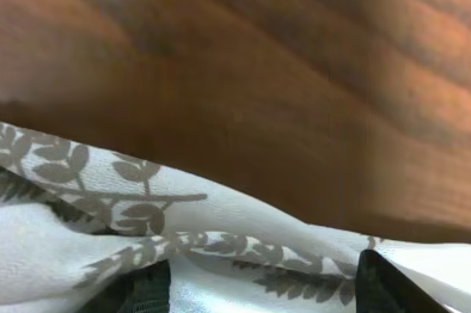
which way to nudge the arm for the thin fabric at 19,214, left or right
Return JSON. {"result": "left"}
